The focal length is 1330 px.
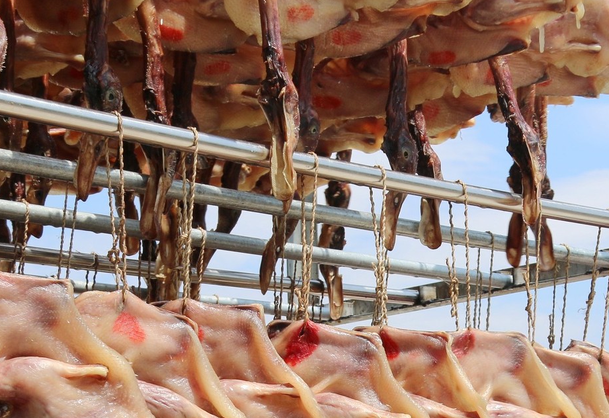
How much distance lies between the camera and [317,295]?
5.28m

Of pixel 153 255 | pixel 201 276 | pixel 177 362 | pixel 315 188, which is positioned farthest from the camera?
pixel 153 255

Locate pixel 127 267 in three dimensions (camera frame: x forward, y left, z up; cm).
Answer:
(385, 50, -17)

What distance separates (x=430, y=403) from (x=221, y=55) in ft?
3.86

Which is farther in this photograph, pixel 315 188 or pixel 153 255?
pixel 153 255

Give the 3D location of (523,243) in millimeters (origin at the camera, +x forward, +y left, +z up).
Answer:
(3675, -608, -96)

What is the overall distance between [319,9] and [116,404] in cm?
118

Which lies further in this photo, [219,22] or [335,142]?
[335,142]

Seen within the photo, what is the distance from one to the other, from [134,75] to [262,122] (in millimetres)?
441

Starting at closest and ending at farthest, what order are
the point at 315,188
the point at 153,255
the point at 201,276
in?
the point at 315,188 → the point at 201,276 → the point at 153,255

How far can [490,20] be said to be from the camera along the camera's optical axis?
3.54 meters

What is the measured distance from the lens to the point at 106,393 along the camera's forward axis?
2.47 meters

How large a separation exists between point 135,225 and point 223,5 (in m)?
1.04

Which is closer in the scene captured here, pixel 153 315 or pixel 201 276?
pixel 153 315

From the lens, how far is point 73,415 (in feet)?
7.95

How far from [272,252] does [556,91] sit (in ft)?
3.60

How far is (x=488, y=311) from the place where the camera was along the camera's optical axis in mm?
3931

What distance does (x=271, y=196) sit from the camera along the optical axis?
3326mm

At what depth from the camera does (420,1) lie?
3318 mm

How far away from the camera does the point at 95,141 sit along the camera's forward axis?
3.15 m

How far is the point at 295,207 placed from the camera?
11.3 feet

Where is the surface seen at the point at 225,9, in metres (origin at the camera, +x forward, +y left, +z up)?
(3.34, 0.19, 0.49)

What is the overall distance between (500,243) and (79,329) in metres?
1.59
